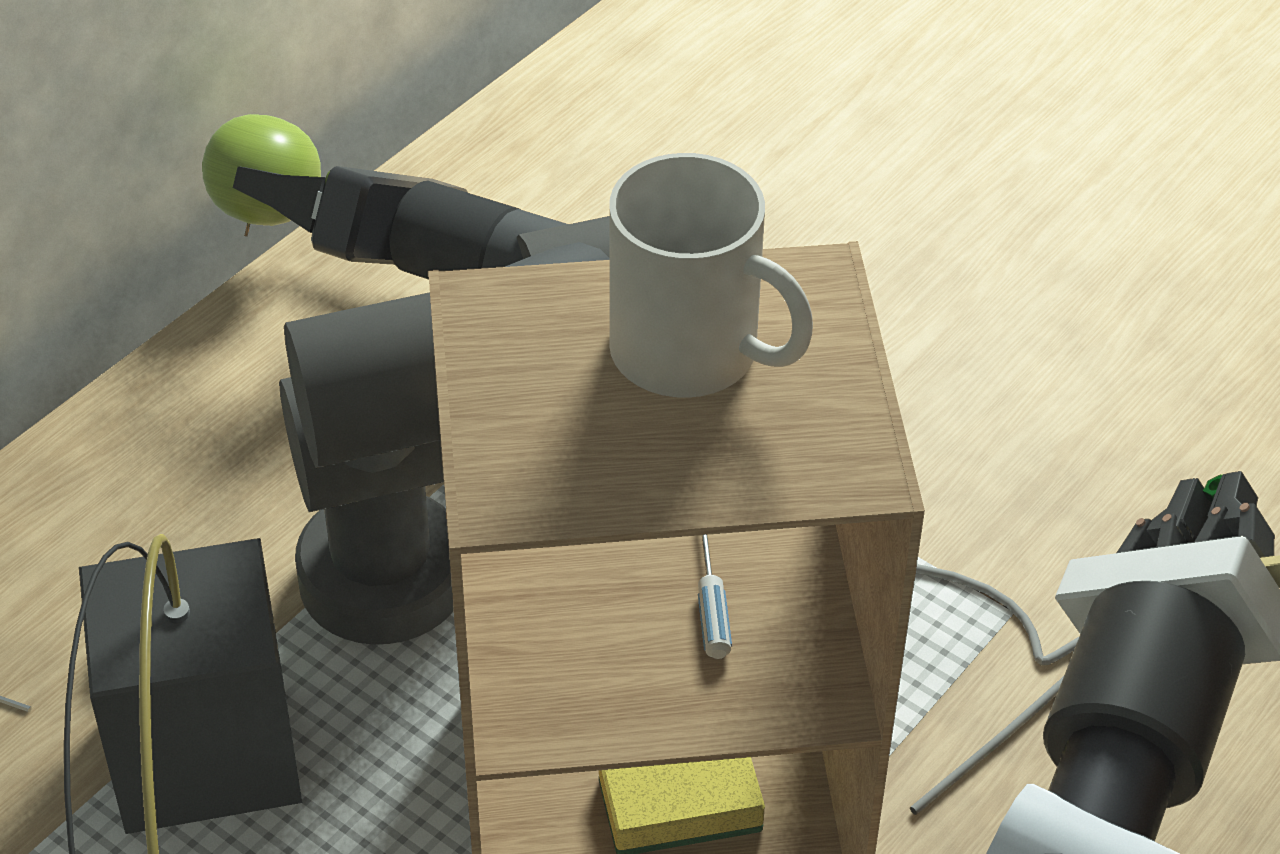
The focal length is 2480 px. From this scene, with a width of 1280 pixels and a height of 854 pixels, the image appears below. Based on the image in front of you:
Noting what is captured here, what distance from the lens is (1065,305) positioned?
5.936 feet

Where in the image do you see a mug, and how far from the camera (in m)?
(698, 296), 1.173 m

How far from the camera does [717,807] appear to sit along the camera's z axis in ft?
4.829

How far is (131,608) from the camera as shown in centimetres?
143.1

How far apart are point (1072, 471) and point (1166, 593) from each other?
0.576 m

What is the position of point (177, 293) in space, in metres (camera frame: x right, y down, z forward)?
(-0.350, -0.101, 1.877)

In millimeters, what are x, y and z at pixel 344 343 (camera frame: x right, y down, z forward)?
(-162, -46, 1356)

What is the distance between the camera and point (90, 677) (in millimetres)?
1398

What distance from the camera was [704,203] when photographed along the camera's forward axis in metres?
1.223

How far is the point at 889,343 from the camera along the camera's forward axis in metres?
1.781

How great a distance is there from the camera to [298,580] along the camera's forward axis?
1.599 m

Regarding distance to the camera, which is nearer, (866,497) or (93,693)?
(866,497)

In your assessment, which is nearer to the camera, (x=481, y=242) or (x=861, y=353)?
(x=861, y=353)

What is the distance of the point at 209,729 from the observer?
1434 mm

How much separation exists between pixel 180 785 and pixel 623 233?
504 mm

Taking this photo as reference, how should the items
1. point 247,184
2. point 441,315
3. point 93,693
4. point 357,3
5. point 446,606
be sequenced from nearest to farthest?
point 441,315 < point 93,693 < point 446,606 < point 247,184 < point 357,3

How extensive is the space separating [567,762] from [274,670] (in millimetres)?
204

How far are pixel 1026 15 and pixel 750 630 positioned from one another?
33.61 inches
